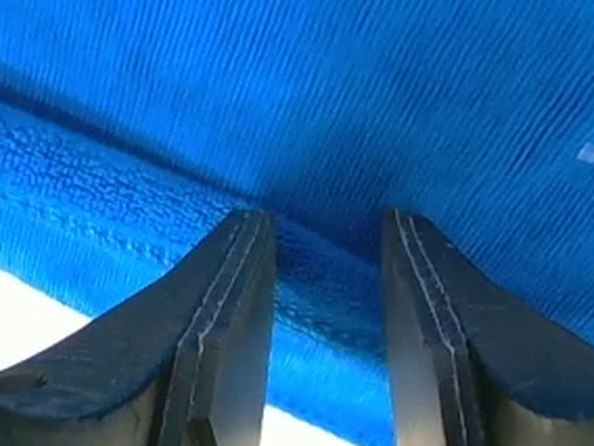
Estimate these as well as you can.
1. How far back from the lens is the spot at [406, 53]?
Approximately 124 millimetres.
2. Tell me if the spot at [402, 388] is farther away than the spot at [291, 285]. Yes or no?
No.
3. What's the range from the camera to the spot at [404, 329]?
Approximately 114 millimetres.
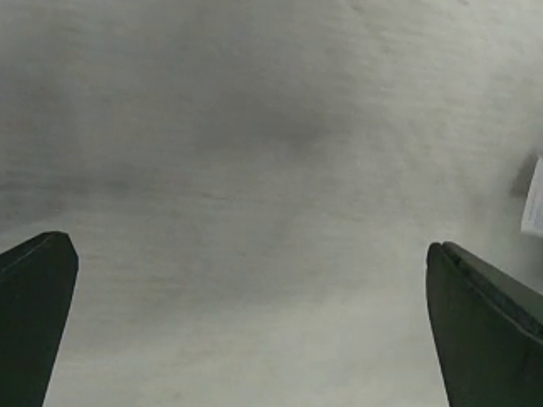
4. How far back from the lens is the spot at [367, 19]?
Approximately 163 millimetres.
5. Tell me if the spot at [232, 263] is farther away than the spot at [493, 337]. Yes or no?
Yes.
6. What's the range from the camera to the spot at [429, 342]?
Approximately 255 millimetres.
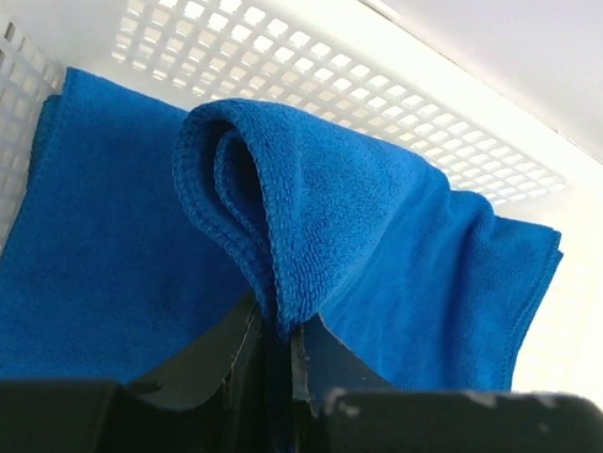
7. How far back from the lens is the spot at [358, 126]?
Approximately 260 millimetres.
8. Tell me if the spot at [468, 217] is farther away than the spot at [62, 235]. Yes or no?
Yes.
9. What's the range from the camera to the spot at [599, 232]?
Approximately 287 millimetres.
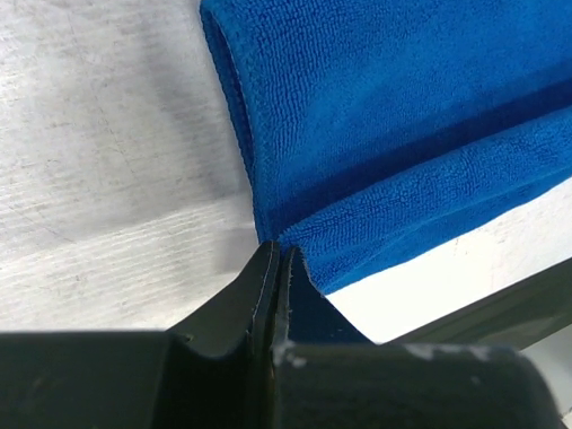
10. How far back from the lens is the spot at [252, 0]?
Approximately 120 millimetres.
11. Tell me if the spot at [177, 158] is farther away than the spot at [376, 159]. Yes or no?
No.
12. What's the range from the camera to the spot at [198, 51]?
Approximately 130 millimetres.
